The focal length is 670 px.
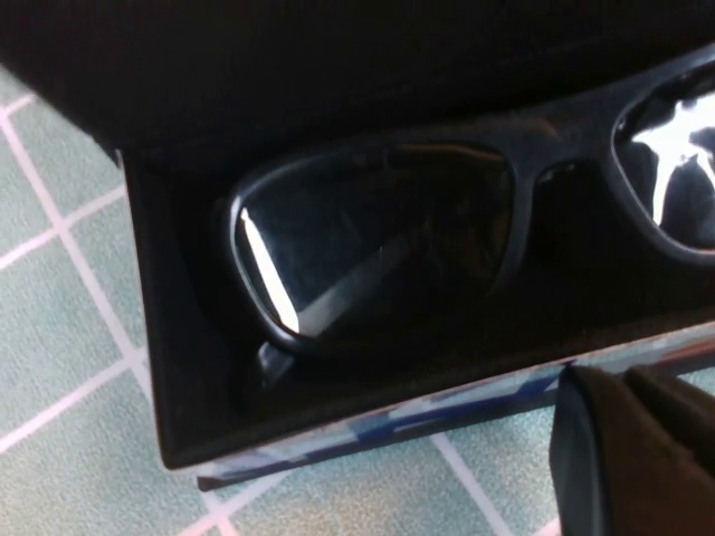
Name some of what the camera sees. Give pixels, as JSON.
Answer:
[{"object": "glasses", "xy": [380, 235]}]

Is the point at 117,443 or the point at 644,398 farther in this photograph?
the point at 117,443

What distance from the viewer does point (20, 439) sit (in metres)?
0.177

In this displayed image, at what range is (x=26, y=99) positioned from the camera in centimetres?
20.9

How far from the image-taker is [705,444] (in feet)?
0.274

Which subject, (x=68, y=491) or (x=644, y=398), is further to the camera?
(x=68, y=491)

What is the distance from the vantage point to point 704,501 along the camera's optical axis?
2.74 inches

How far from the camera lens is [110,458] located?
0.173 m

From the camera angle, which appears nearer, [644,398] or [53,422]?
[644,398]

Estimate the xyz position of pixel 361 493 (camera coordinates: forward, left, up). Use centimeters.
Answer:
(16.7, -0.2, -5.3)

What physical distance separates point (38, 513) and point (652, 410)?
0.148 meters

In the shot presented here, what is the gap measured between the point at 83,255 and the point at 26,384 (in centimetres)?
3.8

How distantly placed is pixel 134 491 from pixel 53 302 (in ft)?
0.189

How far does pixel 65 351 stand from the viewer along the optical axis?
18.3 centimetres

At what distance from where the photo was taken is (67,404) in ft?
0.585

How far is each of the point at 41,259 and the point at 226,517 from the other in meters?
0.089

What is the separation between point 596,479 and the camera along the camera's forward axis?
0.075m

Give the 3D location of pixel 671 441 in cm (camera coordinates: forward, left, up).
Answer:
(8.5, -4.0, -2.1)
